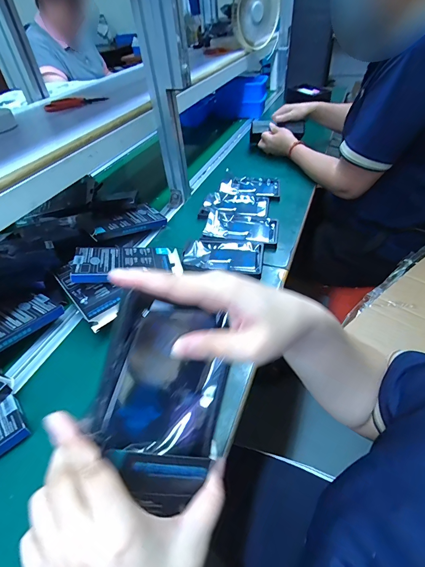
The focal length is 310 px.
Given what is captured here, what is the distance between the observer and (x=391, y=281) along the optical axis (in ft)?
1.889

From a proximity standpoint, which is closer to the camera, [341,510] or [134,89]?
[341,510]

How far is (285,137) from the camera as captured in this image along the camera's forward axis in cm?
87.9

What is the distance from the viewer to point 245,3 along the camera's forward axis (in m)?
1.034

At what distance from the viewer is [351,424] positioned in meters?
0.362

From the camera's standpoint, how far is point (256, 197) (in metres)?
0.752

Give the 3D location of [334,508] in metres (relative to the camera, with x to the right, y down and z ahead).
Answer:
(0.108, 0.198, 0.269)

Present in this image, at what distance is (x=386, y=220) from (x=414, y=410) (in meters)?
0.615

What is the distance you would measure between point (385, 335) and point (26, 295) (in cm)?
59.2

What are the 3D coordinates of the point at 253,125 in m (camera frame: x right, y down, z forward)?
(0.128, -0.489, 0.945)

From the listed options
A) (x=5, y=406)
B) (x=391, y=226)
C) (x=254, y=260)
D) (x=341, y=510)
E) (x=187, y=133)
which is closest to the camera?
(x=341, y=510)

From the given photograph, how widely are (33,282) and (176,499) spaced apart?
44.6cm

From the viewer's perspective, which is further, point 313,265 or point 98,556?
point 313,265

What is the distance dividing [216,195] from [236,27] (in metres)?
0.770

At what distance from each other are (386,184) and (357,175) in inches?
2.98

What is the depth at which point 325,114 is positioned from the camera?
0.930 metres

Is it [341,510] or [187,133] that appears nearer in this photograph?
[341,510]

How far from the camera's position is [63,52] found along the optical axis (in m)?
1.276

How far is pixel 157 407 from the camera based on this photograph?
22.8cm

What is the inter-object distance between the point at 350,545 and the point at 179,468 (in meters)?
0.146

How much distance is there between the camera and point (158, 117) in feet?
2.149

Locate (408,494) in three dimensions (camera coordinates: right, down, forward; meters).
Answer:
(0.142, 0.152, 0.221)

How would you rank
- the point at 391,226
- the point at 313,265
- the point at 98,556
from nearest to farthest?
the point at 98,556 → the point at 391,226 → the point at 313,265
